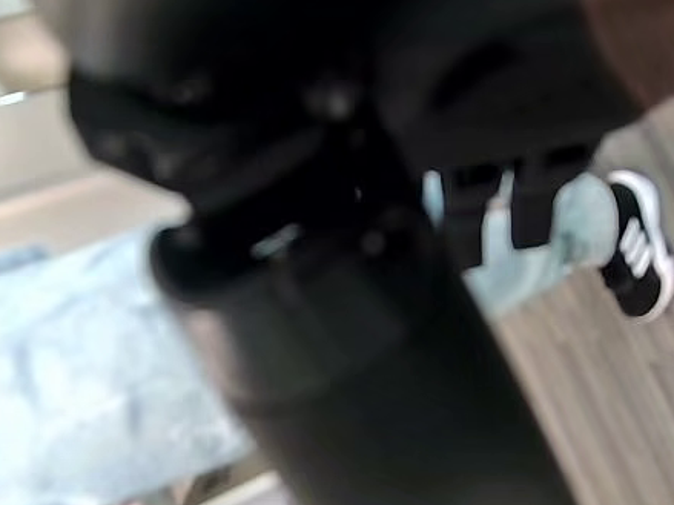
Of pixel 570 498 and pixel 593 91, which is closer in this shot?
pixel 593 91

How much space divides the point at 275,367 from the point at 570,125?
2.43 inches

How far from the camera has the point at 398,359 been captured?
0.079 meters

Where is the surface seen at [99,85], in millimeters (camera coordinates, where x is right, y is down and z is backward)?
(-32, -22, -64)

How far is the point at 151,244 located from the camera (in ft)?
0.270

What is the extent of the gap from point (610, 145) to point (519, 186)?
30.96 inches

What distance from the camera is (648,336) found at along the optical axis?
0.799m

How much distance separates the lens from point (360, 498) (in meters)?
0.084

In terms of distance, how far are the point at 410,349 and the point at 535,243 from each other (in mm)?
104

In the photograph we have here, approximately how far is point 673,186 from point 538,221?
698 millimetres

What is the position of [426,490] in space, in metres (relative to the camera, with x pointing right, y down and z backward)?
(0.015, 0.041, -0.078)

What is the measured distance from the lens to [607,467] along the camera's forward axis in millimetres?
989

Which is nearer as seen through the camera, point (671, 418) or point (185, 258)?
point (185, 258)

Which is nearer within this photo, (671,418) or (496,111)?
(496,111)

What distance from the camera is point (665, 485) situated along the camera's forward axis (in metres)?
0.855

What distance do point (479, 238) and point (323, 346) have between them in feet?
0.216

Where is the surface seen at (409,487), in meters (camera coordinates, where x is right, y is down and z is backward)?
(0.013, 0.041, -0.079)

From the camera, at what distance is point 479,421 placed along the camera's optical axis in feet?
0.263

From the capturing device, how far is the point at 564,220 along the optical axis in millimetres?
714

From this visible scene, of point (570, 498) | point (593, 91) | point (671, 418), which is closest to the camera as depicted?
point (593, 91)

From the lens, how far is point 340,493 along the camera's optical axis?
0.279 ft

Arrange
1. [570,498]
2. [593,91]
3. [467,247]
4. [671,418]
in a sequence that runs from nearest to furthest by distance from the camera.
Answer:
1. [593,91]
2. [570,498]
3. [467,247]
4. [671,418]

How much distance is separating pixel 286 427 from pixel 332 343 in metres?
0.019
